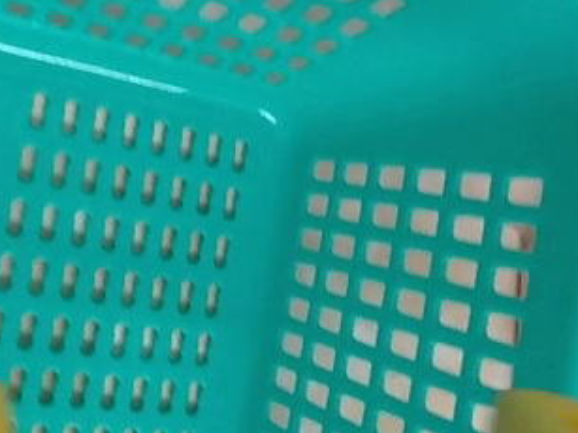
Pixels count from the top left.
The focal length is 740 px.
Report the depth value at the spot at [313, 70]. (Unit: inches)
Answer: 8.1 inches.
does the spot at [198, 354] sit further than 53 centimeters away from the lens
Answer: No.
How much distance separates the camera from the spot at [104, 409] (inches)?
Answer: 8.5 inches.
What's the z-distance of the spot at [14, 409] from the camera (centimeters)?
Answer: 8.9 centimeters.
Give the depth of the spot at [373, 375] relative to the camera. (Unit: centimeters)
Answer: 20.1 centimeters.
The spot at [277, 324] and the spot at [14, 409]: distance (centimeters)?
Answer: 14.3 centimeters.
